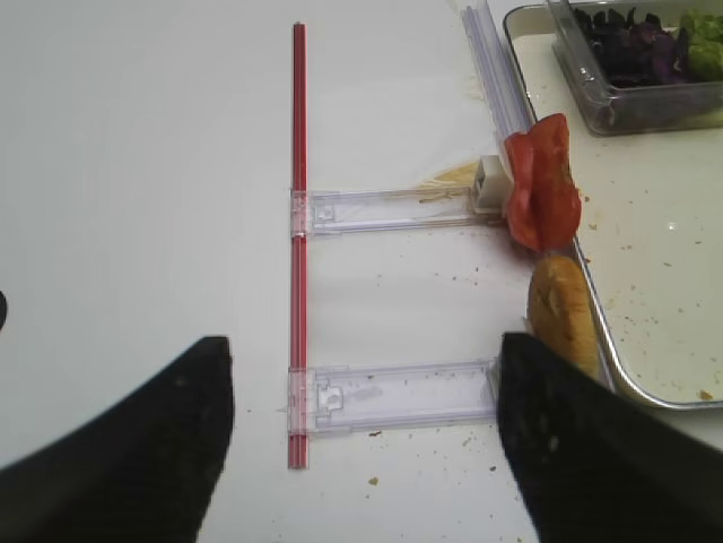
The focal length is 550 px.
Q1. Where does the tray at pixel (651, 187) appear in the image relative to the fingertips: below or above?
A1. above

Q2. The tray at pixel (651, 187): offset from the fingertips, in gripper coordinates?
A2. right: 21.6 centimetres; down: 4.1 centimetres; forward: 29.6 centimetres

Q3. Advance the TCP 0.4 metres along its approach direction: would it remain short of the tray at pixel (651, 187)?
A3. no

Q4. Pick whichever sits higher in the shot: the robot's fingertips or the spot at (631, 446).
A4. the robot's fingertips

